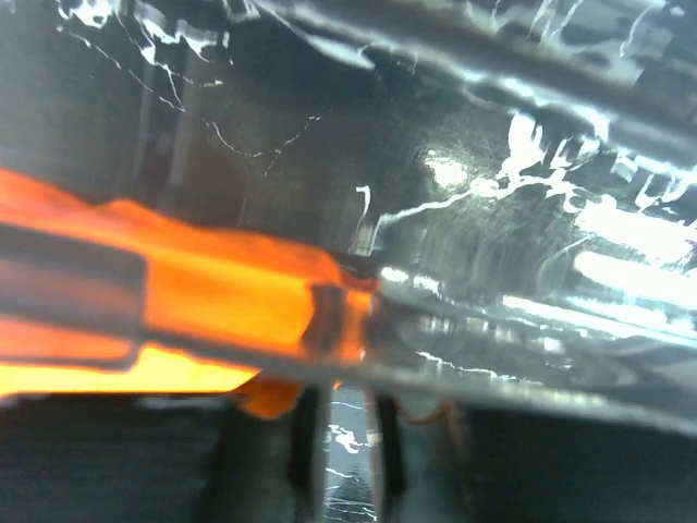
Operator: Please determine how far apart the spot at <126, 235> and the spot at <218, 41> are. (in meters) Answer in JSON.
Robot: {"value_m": 0.064}
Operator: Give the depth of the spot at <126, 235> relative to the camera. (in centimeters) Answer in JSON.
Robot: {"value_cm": 12.8}
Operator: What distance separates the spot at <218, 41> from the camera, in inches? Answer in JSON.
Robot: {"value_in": 3.8}
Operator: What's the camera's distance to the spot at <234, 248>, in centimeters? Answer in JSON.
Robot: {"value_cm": 13.2}
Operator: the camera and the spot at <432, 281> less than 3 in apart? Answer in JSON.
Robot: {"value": false}
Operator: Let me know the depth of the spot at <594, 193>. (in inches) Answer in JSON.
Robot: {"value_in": 4.8}
